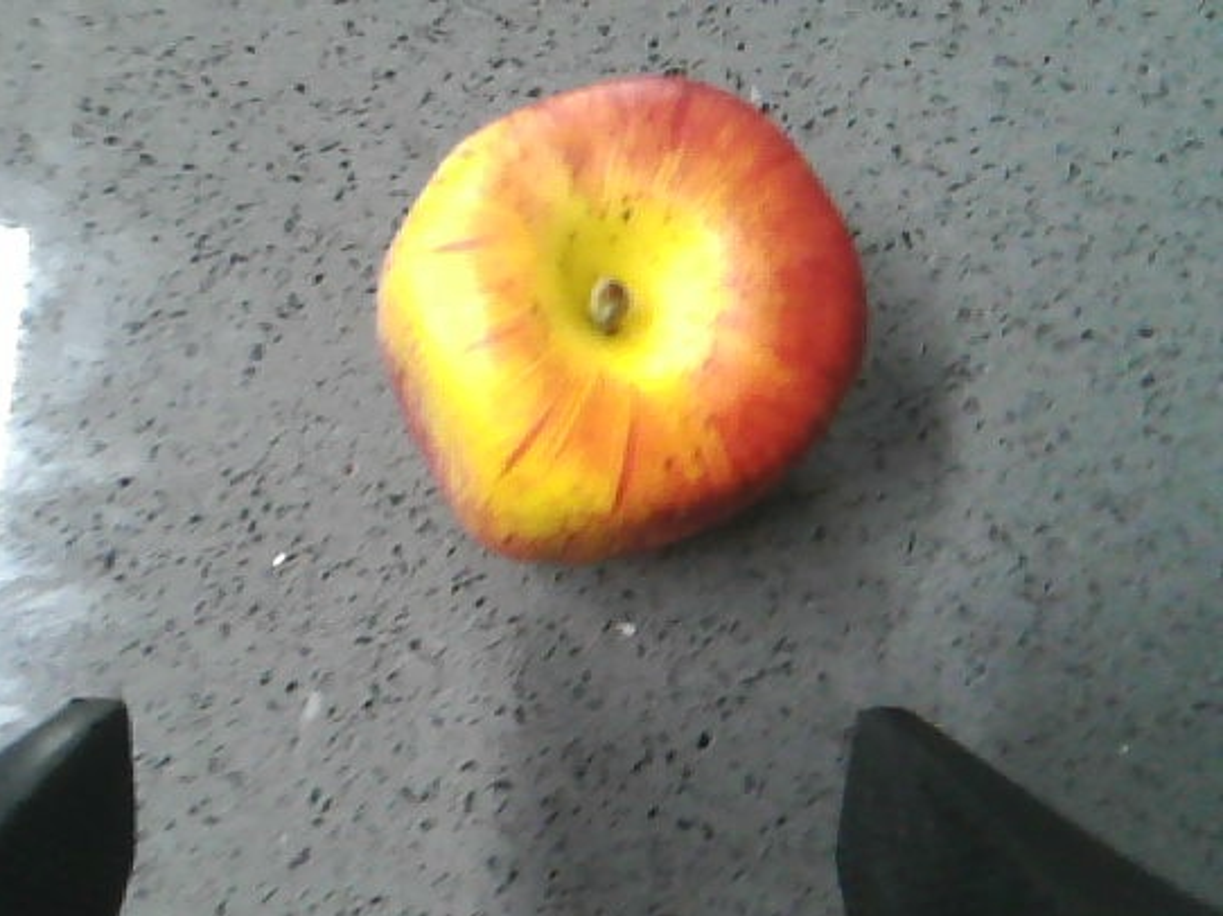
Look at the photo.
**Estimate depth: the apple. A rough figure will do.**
15 centimeters

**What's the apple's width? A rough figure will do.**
7 centimeters

